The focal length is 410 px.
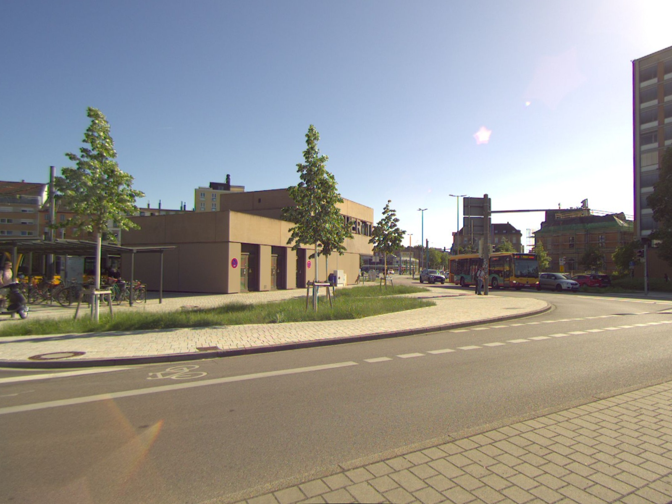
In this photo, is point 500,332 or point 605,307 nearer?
point 500,332

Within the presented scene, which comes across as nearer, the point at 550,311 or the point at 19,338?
the point at 19,338

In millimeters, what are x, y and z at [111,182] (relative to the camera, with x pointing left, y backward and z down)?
(6259, -11869, -1878)

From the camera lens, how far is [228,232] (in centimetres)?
2372

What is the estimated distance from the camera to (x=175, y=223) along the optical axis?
83.4 ft

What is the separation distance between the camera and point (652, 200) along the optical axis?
4555cm

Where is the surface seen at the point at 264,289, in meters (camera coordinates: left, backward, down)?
(4.23, -24.90, 2.16)

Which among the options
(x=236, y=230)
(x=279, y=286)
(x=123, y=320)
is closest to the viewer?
(x=123, y=320)

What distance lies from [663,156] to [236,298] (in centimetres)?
4938

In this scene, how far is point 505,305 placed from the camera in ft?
50.0

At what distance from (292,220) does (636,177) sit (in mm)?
80196

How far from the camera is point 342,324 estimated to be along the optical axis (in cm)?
1027

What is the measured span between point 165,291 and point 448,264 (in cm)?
3040

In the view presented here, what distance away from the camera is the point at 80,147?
1182cm

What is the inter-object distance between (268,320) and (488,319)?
6.24 metres

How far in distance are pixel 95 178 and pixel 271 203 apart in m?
22.0

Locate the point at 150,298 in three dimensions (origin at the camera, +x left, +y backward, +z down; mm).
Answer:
(8707, -19843, 2116)

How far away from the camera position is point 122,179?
1195 cm

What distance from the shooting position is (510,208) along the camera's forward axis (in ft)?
87.1

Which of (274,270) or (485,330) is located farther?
(274,270)

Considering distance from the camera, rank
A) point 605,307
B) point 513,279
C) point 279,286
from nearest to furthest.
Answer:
point 605,307 < point 279,286 < point 513,279

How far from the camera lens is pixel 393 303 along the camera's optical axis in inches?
598

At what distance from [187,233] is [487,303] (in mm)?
17473
